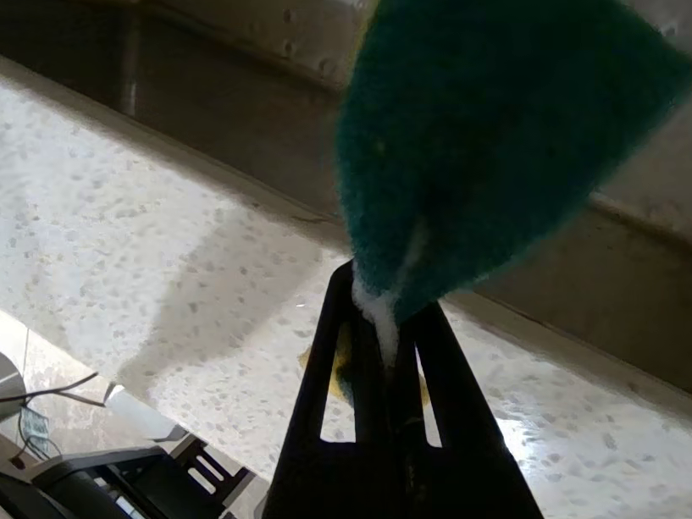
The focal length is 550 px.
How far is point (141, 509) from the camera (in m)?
0.55
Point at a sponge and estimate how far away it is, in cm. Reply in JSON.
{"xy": [494, 139], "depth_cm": 9.1}
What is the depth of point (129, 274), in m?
0.20
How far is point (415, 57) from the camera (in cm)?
8.8
